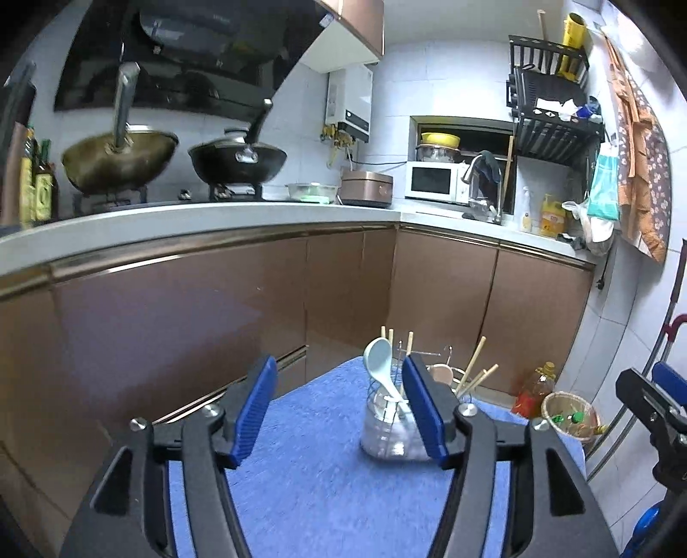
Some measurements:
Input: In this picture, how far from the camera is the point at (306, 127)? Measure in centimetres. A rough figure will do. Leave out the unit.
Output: 123
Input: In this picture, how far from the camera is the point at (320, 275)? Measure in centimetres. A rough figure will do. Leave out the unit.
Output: 71
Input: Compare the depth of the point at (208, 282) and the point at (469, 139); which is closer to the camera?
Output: point at (208, 282)
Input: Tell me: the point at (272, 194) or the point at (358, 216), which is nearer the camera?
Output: point at (358, 216)
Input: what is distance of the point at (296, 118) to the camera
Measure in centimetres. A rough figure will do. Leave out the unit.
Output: 116
